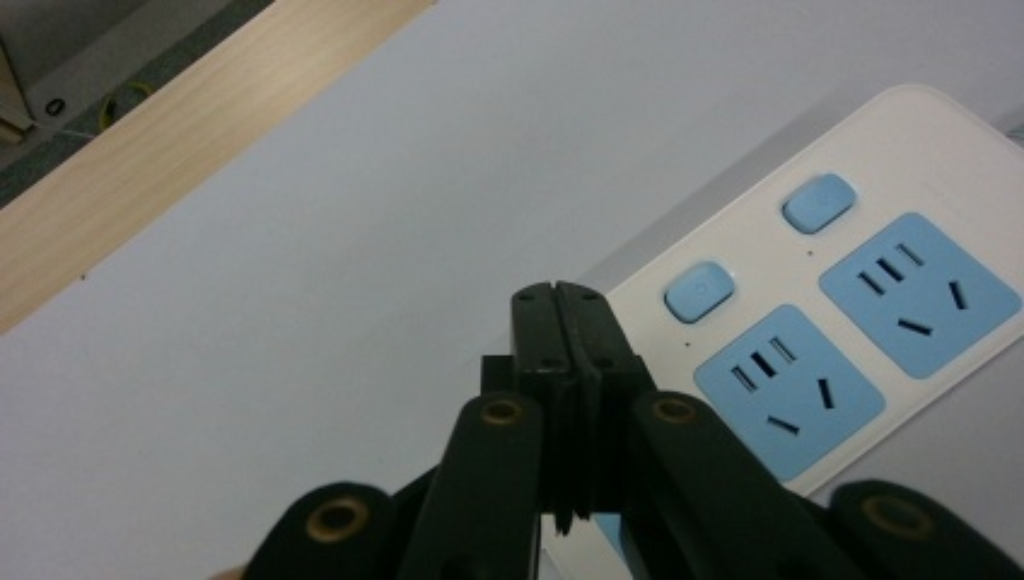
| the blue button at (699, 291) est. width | 0.013 metres. |
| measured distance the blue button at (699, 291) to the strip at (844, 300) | 0.037 metres. |
